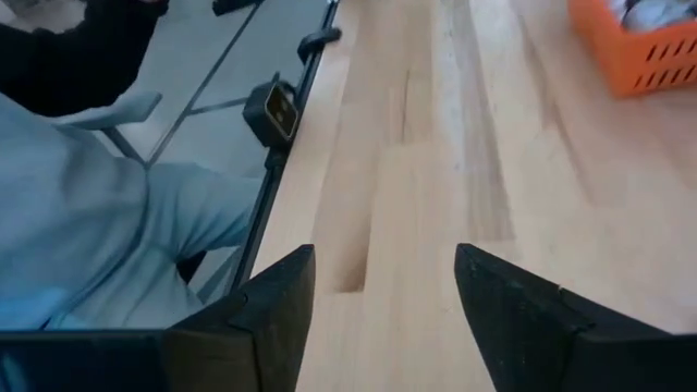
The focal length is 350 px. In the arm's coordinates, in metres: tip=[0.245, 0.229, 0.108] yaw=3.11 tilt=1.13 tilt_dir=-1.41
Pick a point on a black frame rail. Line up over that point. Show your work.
Black frame rail: pixel (269, 184)
Going straight down, the gripper lands at: (449, 365)
Offset right in the picture ~ -0.132 m
Offset up in the picture ~ 0.169 m
Picture right, in the arm's axes = (cos(yaw), sin(yaw)) = (cos(3.11), sin(3.11)) = (-1.000, 0.032)
Picture up, in the arm's axes = (-sin(yaw), cos(yaw)) = (-0.032, -1.000)
Move = offset right * picture right + offset up * picture up = -0.132 * (-1.000, 0.032) + 0.169 * (-0.032, -1.000) = (0.127, -0.173) m
Target = tip + move = (0.245, 0.229) + (0.127, -0.173) = (0.372, 0.056) m
Distance to move = sqrt(0.127**2 + (-0.173)**2) = 0.215 m
Lined up before the move (within 0.02 m)? 0.215 >= 0.02, so no
